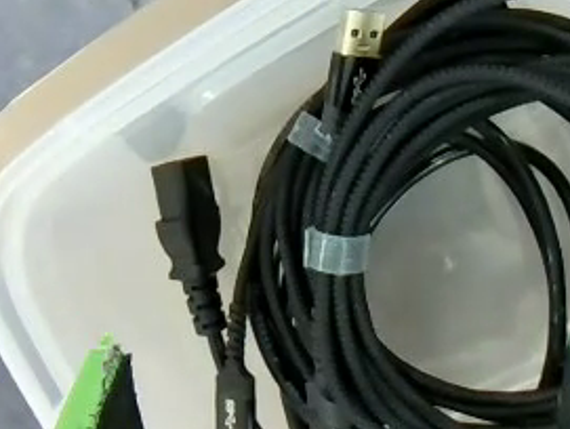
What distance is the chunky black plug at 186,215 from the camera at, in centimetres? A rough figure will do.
26
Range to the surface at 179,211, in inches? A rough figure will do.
10
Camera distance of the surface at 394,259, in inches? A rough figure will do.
11
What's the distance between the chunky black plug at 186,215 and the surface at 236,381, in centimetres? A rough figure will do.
6
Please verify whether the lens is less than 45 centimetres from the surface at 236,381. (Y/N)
Y.
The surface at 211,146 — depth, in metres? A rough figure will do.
0.27
